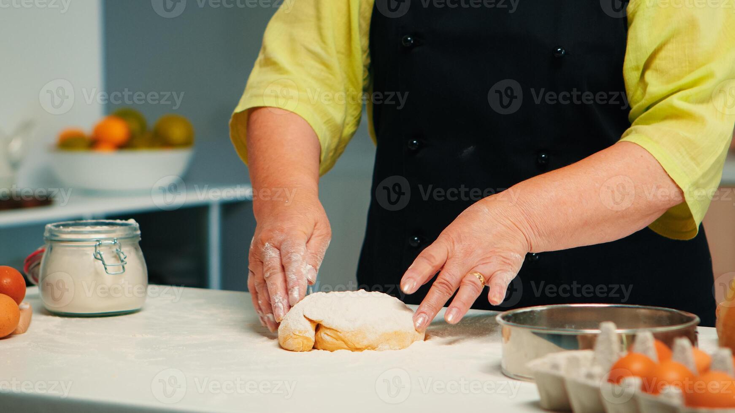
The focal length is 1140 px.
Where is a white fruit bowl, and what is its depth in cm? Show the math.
Location: (120, 169)
Endpoints: (54, 170), (187, 166)
Size in pixels = √((187 − 54)² + (170 − 166)²) = 133 px
Real size ≈ 28.0 cm
Distance = focal length × real size / size in pixels = 1140 × 28.0 / 133 = 240.0 cm
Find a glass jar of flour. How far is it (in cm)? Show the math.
Location: (93, 268)
Endpoints: (29, 277), (145, 268)
Size in pixels = √((145 − 29)² + (277 − 268)²) = 116 px
Real size ≈ 12.9 cm
Distance = focal length × real size / size in pixels = 1140 × 12.9 / 116 = 126.8 cm
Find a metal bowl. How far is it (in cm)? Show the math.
Location: (581, 328)
Endpoints: (503, 339), (698, 317)
Size in pixels = √((698 − 503)² + (339 − 317)²) = 196 px
Real size ≈ 17.8 cm
Distance = focal length × real size / size in pixels = 1140 × 17.8 / 196 = 103.5 cm
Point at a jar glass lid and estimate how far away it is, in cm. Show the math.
Location: (91, 229)
Endpoints: (43, 231), (139, 228)
Size in pixels = √((139 − 43)² + (231 − 228)²) = 96 px
Real size ≈ 10.8 cm
Distance = focal length × real size / size in pixels = 1140 × 10.8 / 96 = 128.2 cm
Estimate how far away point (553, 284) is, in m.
1.41
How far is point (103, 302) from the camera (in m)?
1.26
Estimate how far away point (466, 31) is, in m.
1.40
